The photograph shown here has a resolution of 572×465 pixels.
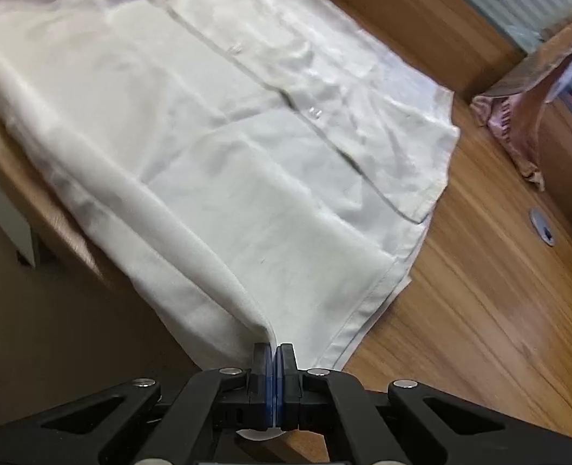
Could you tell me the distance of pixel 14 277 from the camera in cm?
82.1

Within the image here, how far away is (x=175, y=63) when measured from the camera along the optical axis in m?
0.289

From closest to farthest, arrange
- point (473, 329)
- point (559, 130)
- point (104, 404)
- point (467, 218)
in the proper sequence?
point (104, 404) → point (473, 329) → point (467, 218) → point (559, 130)

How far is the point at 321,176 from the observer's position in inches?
11.52

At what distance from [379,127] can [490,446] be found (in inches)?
13.73

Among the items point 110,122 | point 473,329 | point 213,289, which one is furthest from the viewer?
point 473,329

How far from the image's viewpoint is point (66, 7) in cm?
27.0

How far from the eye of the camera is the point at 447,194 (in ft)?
1.268

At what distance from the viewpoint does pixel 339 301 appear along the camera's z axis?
0.775 ft

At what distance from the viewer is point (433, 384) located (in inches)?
9.72

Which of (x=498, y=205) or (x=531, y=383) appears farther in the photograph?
(x=498, y=205)

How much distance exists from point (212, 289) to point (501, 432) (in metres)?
0.123

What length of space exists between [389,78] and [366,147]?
0.582 feet

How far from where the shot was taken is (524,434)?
5.9 centimetres

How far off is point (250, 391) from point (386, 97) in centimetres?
39.7

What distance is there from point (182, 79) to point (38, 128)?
12.3 cm

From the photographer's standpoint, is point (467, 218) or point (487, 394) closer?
point (487, 394)

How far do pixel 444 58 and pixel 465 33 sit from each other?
56 mm

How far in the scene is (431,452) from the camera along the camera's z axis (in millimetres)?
63

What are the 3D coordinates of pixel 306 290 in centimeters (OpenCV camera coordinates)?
(1.2, 3.2, 23.0)

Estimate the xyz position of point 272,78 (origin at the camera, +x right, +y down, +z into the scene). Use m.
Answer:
(-0.011, -0.131, 0.334)

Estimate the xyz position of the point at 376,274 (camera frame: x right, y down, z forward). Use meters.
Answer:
(0.058, 0.026, 0.261)
